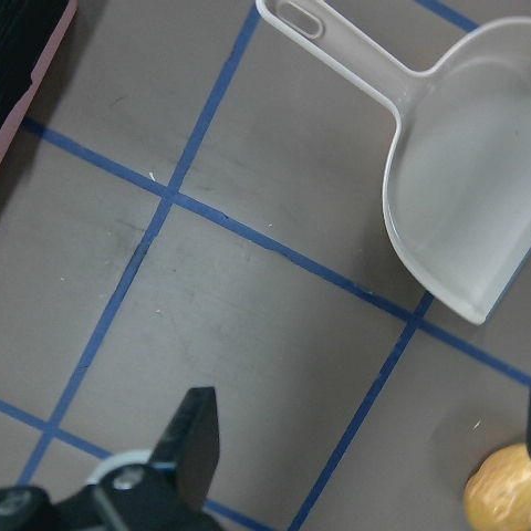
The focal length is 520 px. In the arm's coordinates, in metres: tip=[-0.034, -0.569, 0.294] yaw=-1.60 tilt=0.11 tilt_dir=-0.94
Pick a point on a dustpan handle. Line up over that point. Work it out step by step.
Dustpan handle: at (310, 22)
Going straight down, the gripper lands at: (327, 262)
Gap right in the image ≈ -0.011 m
Gap up in the image ≈ 0.197 m
Image right, in the arm's axes = (cos(yaw), sin(yaw)) = (cos(-1.60), sin(-1.60)) = (-0.029, -1.000)
Image up, in the arm's axes = (-sin(yaw), cos(yaw)) = (1.000, -0.029)
Move = gap right × image right + gap up × image up = -0.011 × (-0.029, -1.000) + 0.197 × (1.000, -0.029) = (0.197, 0.005) m
New position = tip + move = (-0.034, -0.569) + (0.197, 0.005) = (0.163, -0.564) m
Distance to move = √(0.197² + 0.005²) = 0.197 m
Lined up before the move (within 0.02 m)? 0.197 ≥ 0.02, so no
